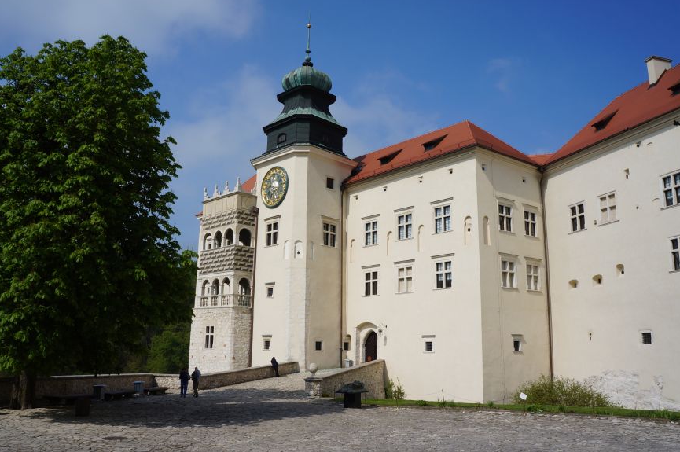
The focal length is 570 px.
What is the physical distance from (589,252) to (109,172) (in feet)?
63.8

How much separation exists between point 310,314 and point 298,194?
20.6 feet

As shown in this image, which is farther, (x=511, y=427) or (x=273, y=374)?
(x=273, y=374)

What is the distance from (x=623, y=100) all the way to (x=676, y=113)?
579cm

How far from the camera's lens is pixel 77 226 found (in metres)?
13.9

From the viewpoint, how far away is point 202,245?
3452 centimetres

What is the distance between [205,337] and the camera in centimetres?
3203

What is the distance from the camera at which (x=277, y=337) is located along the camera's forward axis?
29171 mm

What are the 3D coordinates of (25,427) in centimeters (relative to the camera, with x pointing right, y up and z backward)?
(-739, -473, -1346)

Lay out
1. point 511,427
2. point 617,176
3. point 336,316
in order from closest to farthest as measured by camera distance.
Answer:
point 511,427 → point 617,176 → point 336,316

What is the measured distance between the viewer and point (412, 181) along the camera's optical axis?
92.1ft

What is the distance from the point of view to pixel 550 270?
26.5 metres

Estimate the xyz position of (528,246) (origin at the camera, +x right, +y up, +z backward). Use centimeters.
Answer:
(876, -95, -2631)

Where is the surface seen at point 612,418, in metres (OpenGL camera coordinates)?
(7.09, -5.02, -14.71)

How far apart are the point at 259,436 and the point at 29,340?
19.0ft

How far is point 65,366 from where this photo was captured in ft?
47.5

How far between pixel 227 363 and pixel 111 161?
17748mm

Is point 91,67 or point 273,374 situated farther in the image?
point 273,374

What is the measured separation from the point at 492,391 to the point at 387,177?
11773 mm

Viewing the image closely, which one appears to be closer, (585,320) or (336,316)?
(585,320)

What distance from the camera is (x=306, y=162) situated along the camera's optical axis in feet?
99.4

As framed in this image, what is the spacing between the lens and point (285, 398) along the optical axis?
20.7 metres

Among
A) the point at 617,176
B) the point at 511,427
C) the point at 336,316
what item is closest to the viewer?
the point at 511,427
